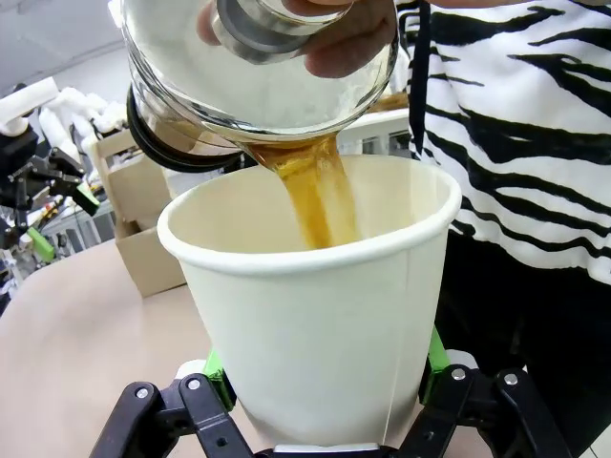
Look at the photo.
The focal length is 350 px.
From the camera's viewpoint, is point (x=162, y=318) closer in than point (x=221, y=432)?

No

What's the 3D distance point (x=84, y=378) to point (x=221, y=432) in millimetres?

345 millimetres or so.

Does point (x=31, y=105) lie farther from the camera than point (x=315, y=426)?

Yes

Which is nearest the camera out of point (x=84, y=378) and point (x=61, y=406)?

point (x=61, y=406)

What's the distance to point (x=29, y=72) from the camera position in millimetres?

Estimated at 3772 millimetres.

